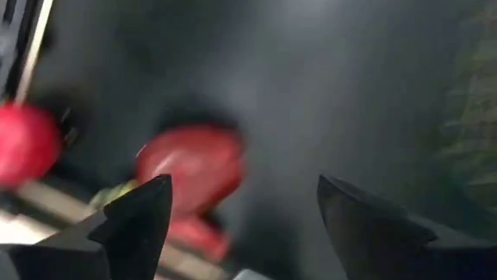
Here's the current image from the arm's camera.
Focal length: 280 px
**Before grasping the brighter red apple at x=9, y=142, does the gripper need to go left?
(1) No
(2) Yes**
2

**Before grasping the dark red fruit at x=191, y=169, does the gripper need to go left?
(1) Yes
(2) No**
1

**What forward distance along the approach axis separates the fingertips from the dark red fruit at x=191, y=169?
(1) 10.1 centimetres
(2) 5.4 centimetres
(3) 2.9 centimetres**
1

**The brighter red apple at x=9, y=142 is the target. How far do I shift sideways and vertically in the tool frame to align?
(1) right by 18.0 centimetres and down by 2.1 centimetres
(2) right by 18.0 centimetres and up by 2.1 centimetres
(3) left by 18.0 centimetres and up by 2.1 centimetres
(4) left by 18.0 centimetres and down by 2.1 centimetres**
4

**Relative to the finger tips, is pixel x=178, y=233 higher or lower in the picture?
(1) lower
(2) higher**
1

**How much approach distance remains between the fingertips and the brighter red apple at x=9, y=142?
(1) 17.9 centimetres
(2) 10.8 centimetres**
2

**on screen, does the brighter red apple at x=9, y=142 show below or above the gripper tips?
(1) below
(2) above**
2

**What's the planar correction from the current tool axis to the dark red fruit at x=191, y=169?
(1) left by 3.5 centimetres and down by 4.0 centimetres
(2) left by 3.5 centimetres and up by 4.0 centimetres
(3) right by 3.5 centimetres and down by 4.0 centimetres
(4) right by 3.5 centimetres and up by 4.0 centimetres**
1

